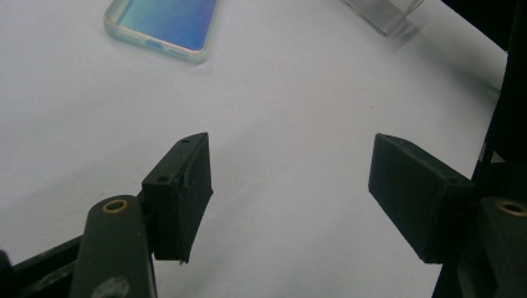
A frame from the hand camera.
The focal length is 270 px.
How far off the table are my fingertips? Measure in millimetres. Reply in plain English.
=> The drop is 64 millimeters.
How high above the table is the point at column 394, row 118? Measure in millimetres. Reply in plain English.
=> It's 0 millimeters up.
